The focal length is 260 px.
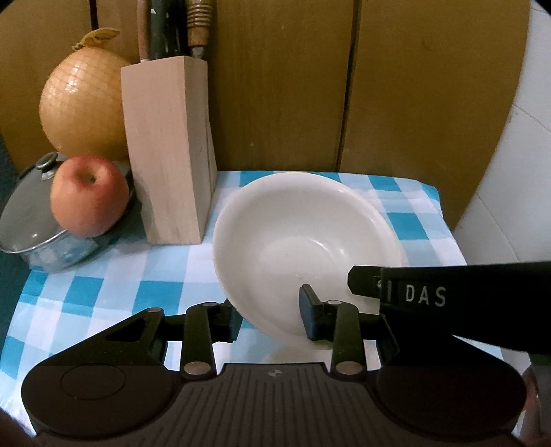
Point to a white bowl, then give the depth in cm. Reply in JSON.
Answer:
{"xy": [303, 240], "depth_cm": 17.8}

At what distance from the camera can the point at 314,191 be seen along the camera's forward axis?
0.553 ft

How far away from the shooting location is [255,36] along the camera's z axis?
0.270 m

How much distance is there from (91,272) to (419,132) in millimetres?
545

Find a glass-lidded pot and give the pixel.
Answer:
(31,223)

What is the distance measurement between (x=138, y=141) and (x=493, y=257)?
68.7 cm

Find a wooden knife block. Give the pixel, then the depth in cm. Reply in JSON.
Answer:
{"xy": [168, 151], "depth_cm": 24.0}

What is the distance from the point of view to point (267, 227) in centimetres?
16.8

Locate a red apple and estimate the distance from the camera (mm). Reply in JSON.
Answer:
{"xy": [89, 196], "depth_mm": 175}

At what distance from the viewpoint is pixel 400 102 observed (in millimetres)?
333

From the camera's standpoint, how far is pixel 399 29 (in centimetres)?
24.3

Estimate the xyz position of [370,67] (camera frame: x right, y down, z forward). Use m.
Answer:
(0.138, -0.241, 0.297)

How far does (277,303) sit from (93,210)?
17.2 cm

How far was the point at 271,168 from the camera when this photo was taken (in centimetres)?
43.0

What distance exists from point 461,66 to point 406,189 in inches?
9.89

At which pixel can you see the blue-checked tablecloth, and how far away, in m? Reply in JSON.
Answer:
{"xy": [113, 292], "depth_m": 0.255}

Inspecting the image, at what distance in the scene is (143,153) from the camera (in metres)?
0.237

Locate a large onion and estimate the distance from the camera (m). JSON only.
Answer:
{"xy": [82, 106], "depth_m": 0.189}

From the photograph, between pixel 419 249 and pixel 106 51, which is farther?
pixel 419 249

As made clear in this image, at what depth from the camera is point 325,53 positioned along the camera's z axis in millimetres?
289

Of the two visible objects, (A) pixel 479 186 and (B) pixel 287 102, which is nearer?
(B) pixel 287 102

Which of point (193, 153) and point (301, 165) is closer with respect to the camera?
point (193, 153)

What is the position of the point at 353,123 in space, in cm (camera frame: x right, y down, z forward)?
(12.3, -17.5, 36.6)
